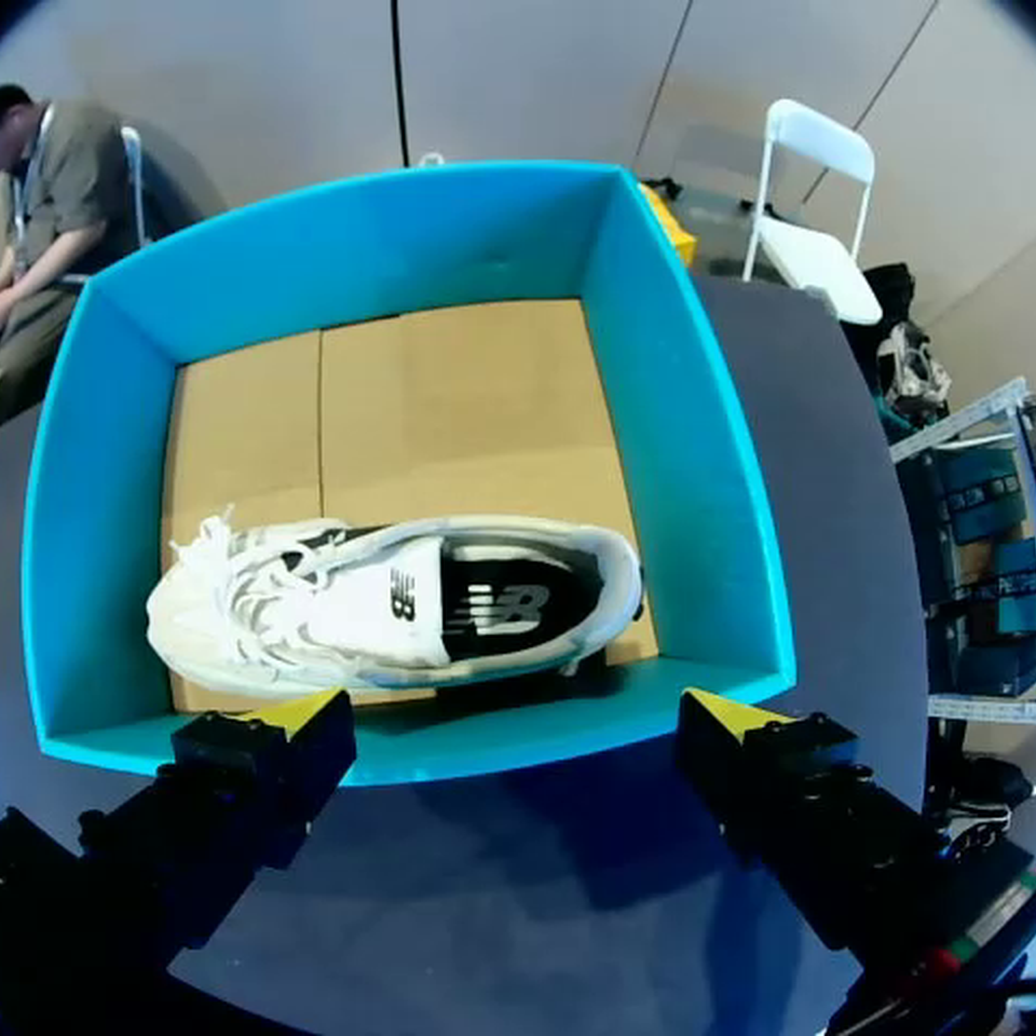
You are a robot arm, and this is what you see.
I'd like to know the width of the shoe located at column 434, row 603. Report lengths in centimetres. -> I'd say 6.8 cm.
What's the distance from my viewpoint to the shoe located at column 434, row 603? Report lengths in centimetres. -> That's 17.6 cm.
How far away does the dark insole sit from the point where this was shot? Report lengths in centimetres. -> Maybe 24.4 cm.
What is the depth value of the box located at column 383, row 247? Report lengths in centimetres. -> It's roughly 24.8 cm from the lens.
